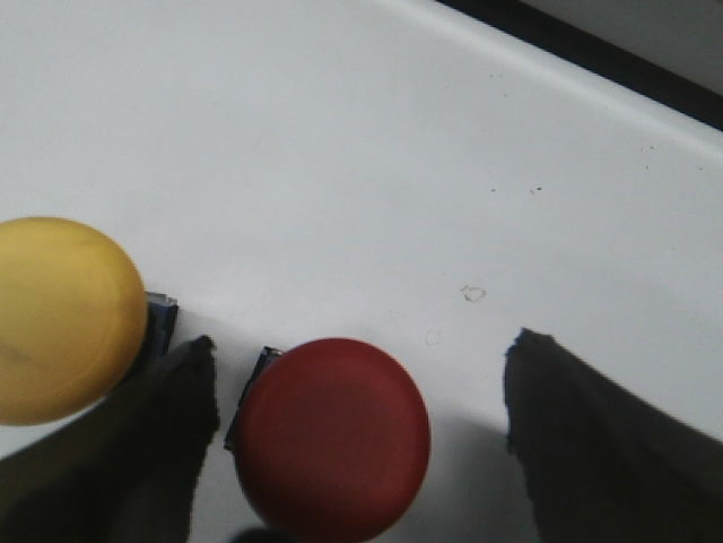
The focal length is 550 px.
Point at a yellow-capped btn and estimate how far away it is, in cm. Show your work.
Position in the image: (73, 308)
Endpoints: (73, 221), (73, 412)
Span in the image = 412 - 221 = 191 px
Real span ≈ 3.5 cm
Distance from the camera = focal length · real span / span in the image = 550 · 3.5 / 191 = 10.1 cm
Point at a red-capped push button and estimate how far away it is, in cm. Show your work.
Position in the image: (330, 436)
Endpoints: (244, 400), (421, 481)
Span in the image = √((421 - 244)² + (481 - 400)²) = 195 px
Real span ≈ 3.8 cm
Distance from the camera = focal length · real span / span in the image = 550 · 3.8 / 195 = 10.7 cm
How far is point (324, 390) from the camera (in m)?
0.11
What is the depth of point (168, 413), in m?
0.10
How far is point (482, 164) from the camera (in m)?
0.22
